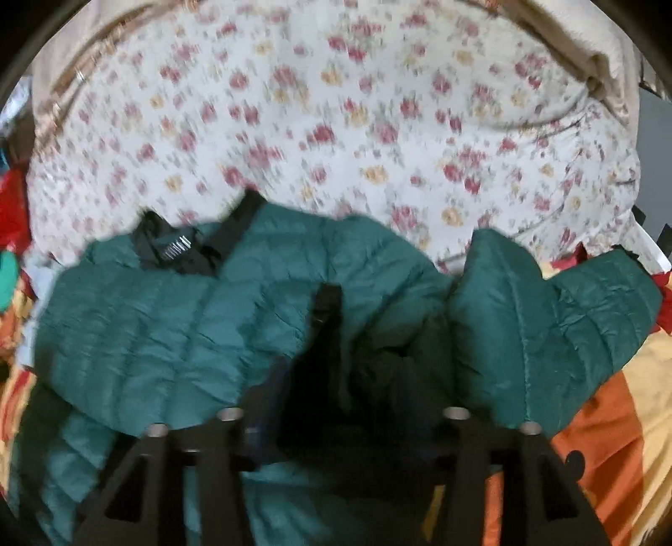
**Question:** what depth is the spot at (313, 76) at
Roughly is fine.
**Answer:** 228 millimetres

**Question:** Find the jacket and give the pixel.
**Answer:** (139, 332)

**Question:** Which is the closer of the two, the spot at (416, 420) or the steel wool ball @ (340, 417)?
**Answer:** can't see any steel wool ball

